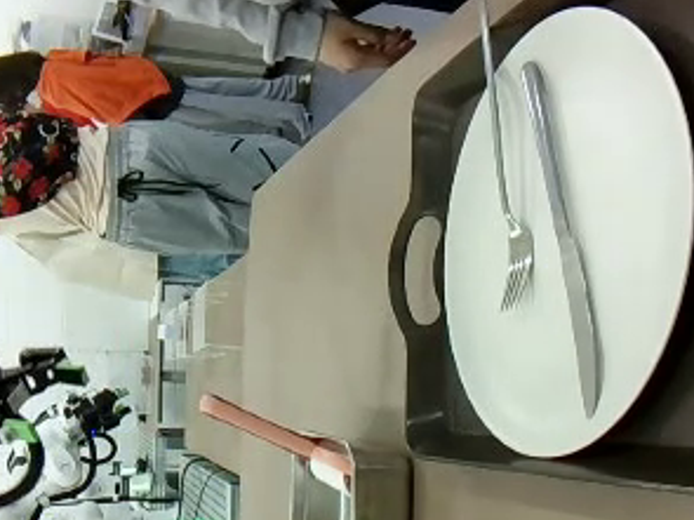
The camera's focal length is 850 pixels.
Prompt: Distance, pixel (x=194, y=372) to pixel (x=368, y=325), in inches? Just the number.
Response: 85.2

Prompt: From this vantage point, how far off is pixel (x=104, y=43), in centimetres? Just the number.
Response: 480.3

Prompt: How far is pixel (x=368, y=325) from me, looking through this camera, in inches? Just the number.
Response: 32.2

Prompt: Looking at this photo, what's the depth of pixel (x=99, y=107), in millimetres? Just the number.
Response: 4117

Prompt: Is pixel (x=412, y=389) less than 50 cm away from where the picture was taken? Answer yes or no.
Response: No

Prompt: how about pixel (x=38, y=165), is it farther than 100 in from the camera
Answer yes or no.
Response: No

